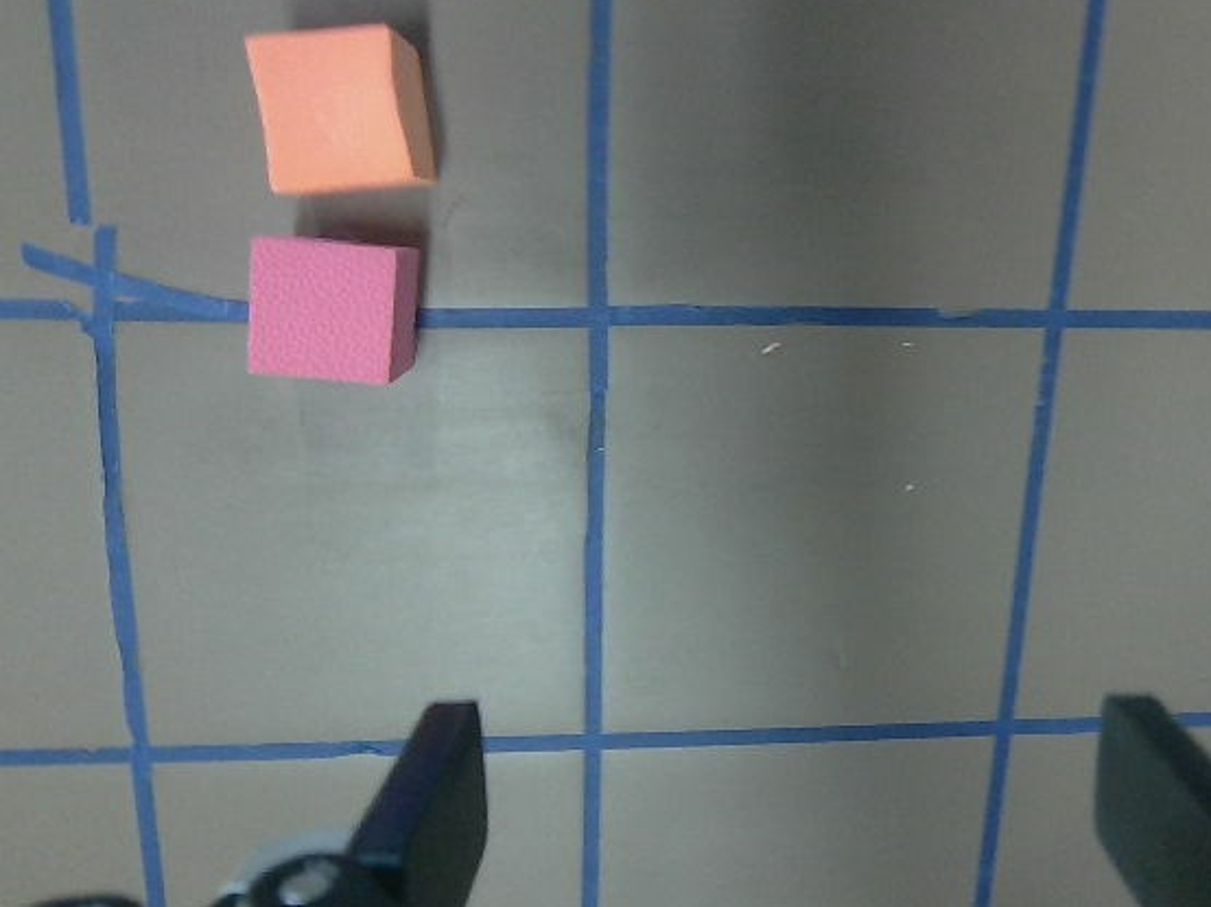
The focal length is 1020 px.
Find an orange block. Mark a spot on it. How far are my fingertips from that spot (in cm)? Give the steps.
Where the fingertips would meet: pixel (791, 706), depth ≈ 15.9 cm
Orange block: pixel (342, 101), depth ≈ 42.2 cm
Forward = object depth − fingertip depth = 42.2 − 15.9 = 26.3 cm
Right of the fingertips ≈ -16.7 cm
Down from the fingertips ≈ -18.6 cm
Distance = √(forward² + right² + down²) = √(26.3² + (-16.7)² + (-18.6)²) = 36.3 cm
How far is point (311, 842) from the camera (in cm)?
54.4
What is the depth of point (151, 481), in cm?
51.2
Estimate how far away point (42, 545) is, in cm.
51.4
